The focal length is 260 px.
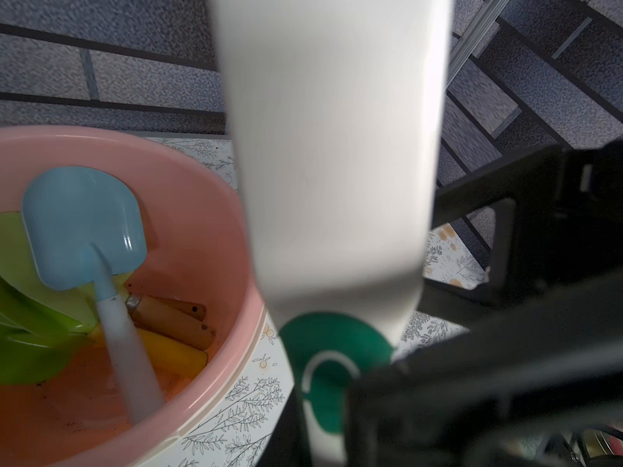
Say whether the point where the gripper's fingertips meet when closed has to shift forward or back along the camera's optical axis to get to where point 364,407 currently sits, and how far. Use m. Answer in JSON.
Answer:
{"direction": "back", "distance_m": 0.045}

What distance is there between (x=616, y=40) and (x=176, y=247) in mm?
801

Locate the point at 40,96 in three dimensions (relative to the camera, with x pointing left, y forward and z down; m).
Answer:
(0.371, 0.396, -0.177)

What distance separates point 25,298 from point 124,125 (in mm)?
370

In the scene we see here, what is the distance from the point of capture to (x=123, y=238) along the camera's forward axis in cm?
22.9

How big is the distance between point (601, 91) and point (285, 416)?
2.492 feet

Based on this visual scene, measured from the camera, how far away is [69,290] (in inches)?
8.41

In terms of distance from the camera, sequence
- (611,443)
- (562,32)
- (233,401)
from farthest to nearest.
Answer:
1. (562,32)
2. (611,443)
3. (233,401)

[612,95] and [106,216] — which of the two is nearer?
[106,216]

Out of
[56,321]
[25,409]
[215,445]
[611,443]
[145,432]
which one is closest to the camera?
[145,432]

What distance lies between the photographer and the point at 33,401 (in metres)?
0.244

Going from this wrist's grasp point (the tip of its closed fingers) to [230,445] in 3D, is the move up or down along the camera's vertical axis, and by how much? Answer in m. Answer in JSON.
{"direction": "down", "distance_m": 0.159}

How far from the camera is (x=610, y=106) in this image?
0.454 metres

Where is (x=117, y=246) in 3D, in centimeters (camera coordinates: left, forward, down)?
(15.4, 22.6, 1.0)

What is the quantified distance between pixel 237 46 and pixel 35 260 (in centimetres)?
23.5

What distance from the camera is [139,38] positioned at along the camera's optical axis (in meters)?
0.394

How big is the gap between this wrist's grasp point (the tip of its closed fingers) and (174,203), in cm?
21.1

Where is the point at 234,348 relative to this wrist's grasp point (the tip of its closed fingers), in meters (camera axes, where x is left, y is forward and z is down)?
(0.057, 0.077, 0.019)

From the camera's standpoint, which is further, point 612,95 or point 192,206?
point 612,95

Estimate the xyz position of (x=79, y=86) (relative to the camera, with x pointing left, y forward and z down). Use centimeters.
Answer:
(33.0, 40.6, -19.7)

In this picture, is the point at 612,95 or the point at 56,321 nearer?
the point at 56,321

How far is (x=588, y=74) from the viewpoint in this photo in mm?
474

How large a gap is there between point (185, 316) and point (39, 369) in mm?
97

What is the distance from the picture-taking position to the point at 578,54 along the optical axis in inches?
19.01

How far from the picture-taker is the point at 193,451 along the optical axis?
0.895ft

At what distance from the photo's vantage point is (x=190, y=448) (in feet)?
0.895

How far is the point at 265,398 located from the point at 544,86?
77.9cm
